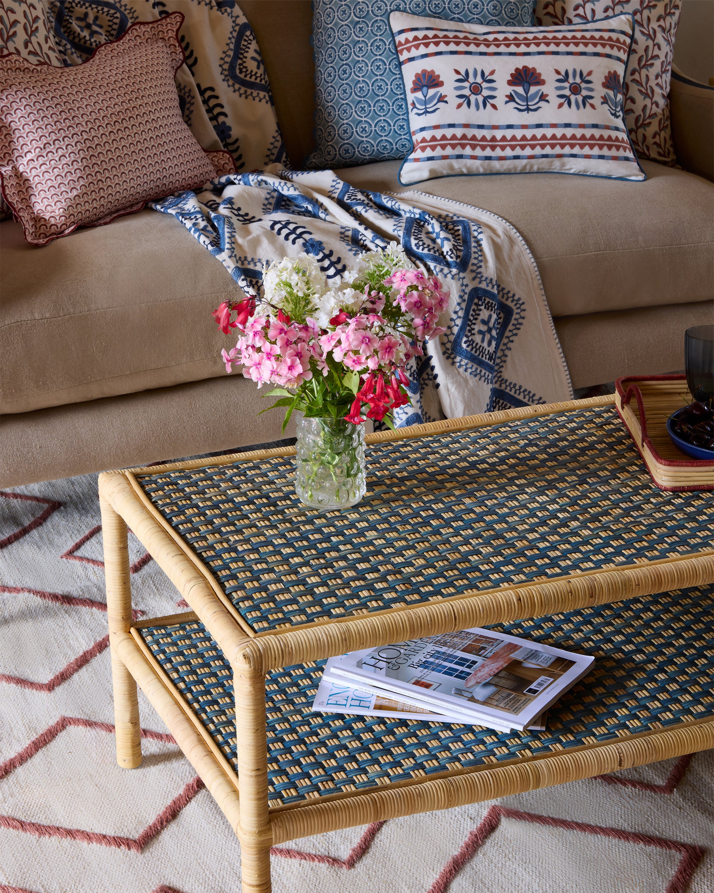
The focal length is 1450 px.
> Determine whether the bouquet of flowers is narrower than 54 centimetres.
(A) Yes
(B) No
A
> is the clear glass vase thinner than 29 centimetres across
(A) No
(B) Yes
B
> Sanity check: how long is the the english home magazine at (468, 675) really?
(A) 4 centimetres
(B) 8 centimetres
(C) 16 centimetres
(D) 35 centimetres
D
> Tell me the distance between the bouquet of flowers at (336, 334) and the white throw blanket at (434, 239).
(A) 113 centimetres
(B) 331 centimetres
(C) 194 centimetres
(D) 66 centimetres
A
